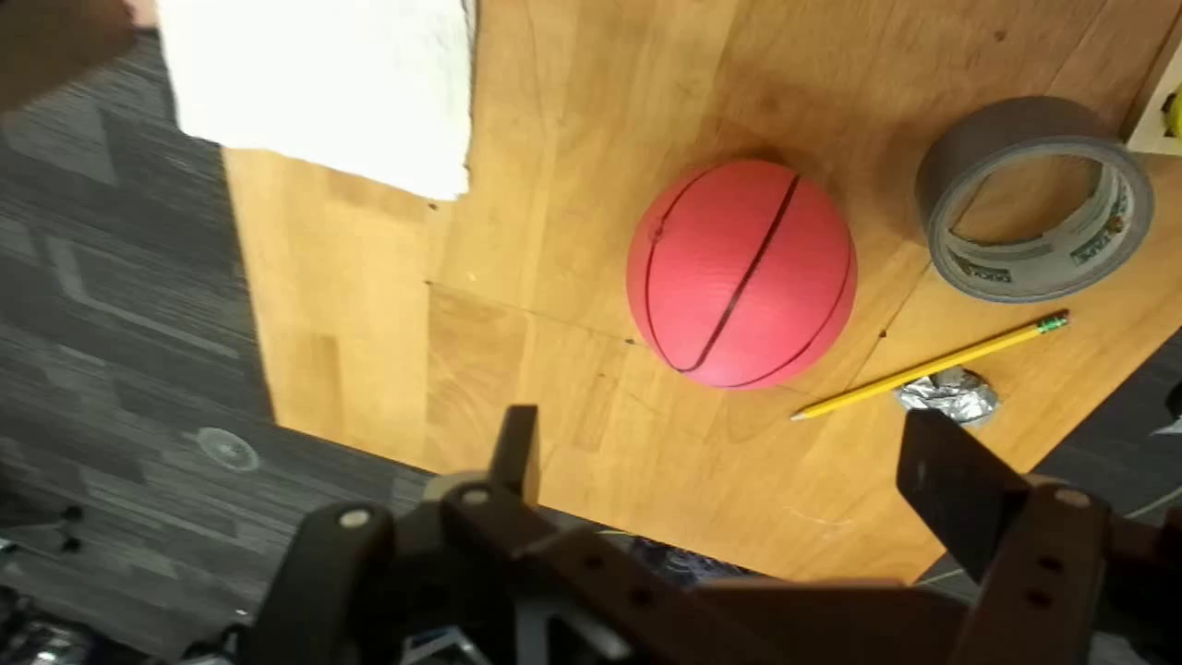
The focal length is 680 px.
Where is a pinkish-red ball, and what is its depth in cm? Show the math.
Pixel: (741, 273)
Edge pixels: (626, 292), (855, 257)
Span in pixels = √((855 − 626)² + (292 − 257)²) = 232 px
Physical span ≈ 11.5 cm
Depth = focal length × physical span ÷ span in pixels = 680 × 11.5 ÷ 232 = 33.7 cm
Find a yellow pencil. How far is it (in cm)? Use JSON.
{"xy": [923, 371], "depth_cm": 43.4}
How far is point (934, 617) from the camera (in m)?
0.09
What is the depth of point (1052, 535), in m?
0.10
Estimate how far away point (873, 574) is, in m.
0.58
